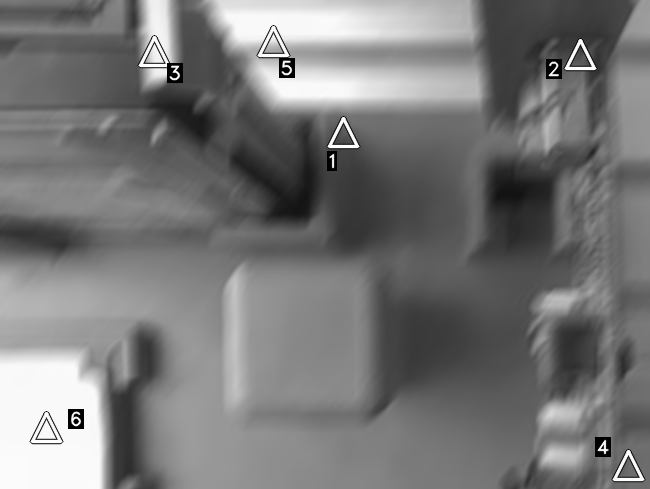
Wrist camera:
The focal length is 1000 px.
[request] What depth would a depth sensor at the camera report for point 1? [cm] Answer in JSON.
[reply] {"estimate_cm": 31.4}
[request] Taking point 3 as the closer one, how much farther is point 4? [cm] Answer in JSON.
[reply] {"estimate_cm": 14.1}
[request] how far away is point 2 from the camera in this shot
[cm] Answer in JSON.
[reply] {"estimate_cm": 14.2}
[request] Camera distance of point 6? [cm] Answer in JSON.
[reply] {"estimate_cm": 31.8}
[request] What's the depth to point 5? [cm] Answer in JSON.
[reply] {"estimate_cm": 34.5}
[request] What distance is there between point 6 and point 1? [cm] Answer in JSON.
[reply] {"estimate_cm": 12.8}
